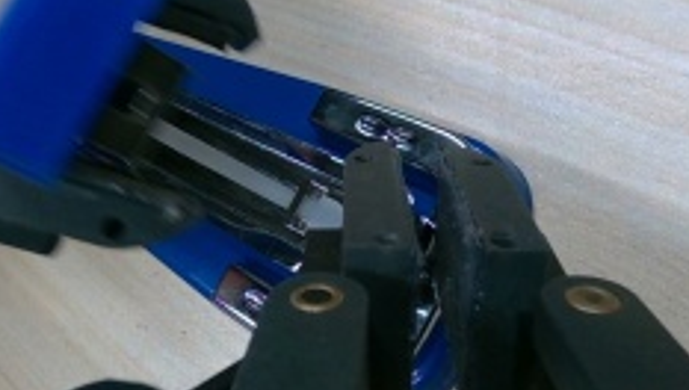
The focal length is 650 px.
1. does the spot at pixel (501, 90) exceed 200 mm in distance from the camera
No
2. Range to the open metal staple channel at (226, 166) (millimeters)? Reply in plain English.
It's roughly 142 mm from the lens.
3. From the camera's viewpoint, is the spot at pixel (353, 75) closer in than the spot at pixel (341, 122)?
No
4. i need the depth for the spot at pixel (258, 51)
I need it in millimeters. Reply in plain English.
179 mm.
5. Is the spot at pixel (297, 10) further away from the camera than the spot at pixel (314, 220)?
Yes
